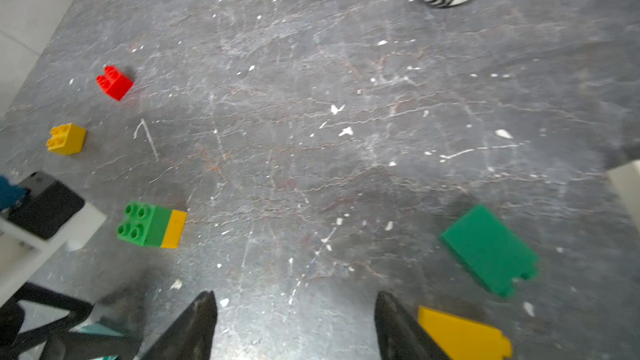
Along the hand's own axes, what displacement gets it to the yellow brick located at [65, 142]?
Left by 29.7 cm, down by 2.5 cm, forward by 22.0 cm
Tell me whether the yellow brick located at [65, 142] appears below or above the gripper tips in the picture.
Above
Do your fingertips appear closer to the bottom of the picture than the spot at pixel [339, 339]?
No
